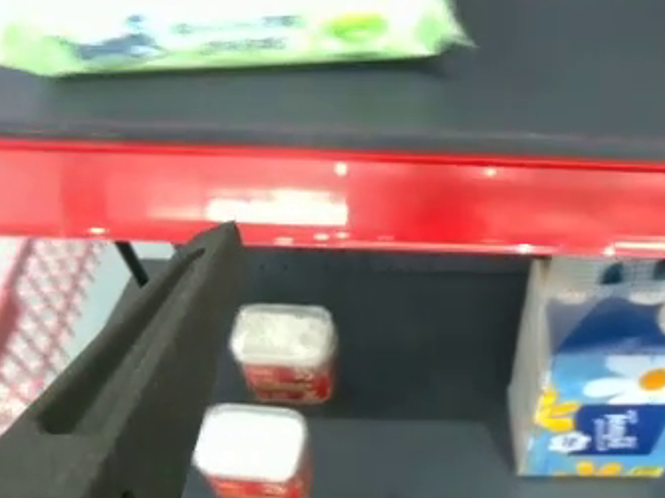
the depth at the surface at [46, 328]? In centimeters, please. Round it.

around 59cm

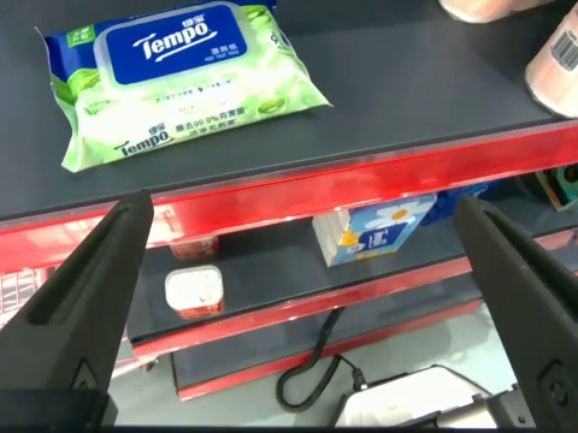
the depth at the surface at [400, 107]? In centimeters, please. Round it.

around 35cm

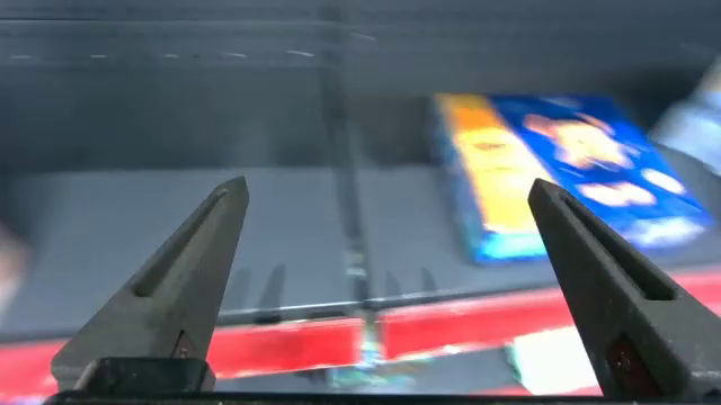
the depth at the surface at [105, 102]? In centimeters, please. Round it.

around 36cm

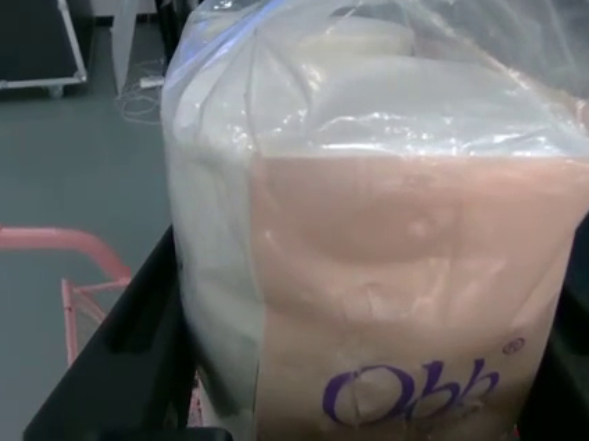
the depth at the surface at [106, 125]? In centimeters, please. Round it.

around 213cm

